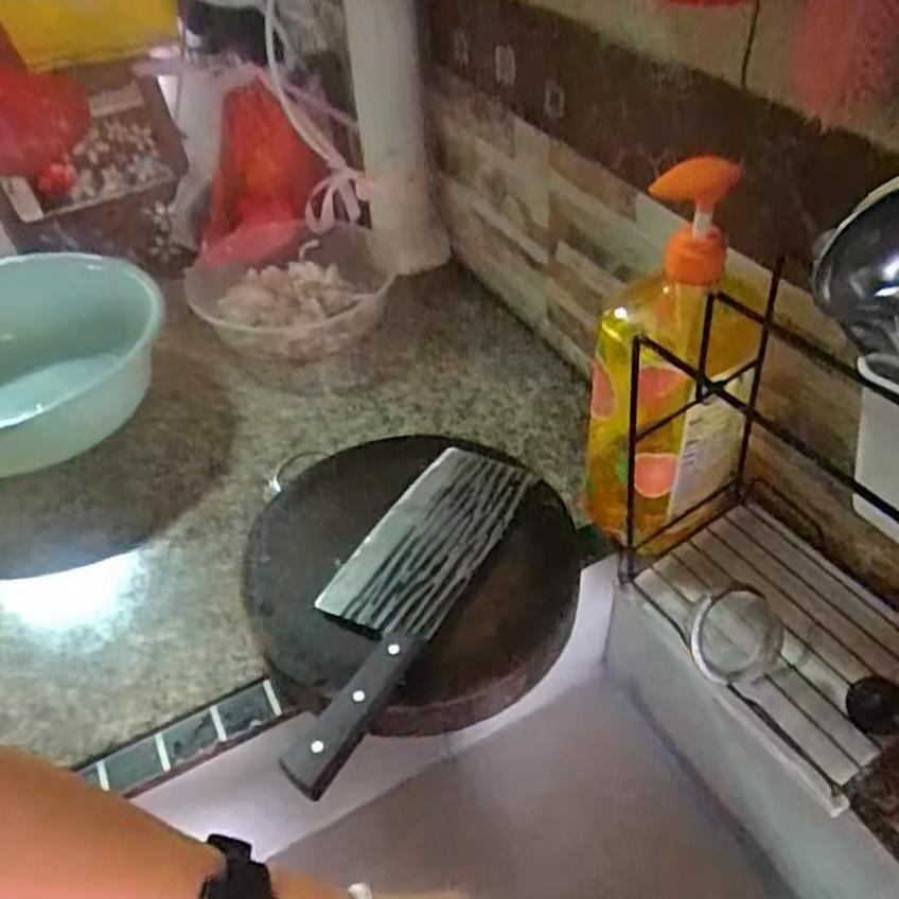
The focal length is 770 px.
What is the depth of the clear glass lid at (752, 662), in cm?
50.2
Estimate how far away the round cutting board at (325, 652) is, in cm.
59.9
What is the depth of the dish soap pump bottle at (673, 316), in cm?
51.2
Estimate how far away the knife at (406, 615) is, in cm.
56.0
